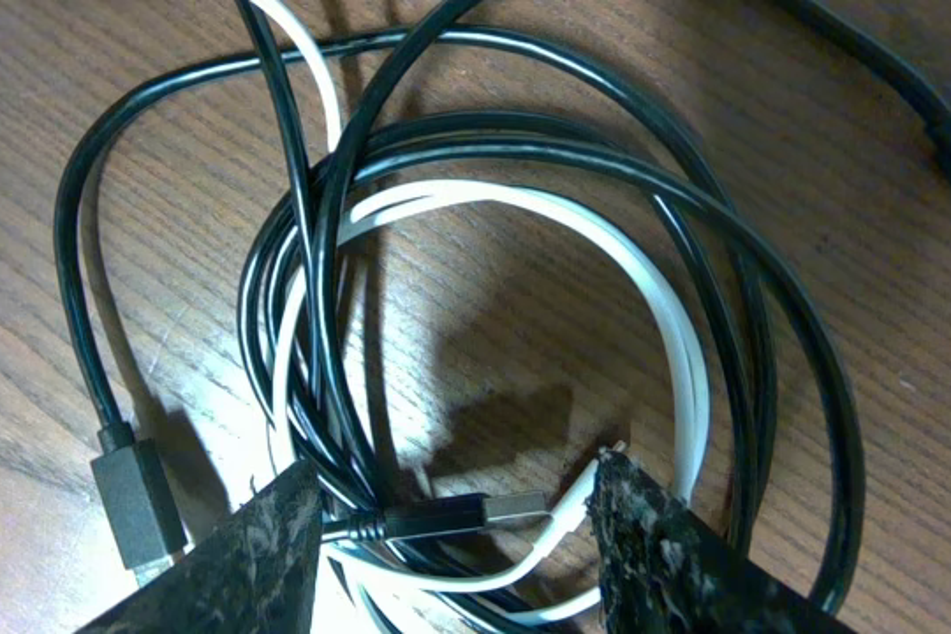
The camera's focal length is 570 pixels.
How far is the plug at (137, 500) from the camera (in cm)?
12.3
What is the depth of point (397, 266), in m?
0.137
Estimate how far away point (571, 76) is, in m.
0.130
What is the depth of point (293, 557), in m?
0.076
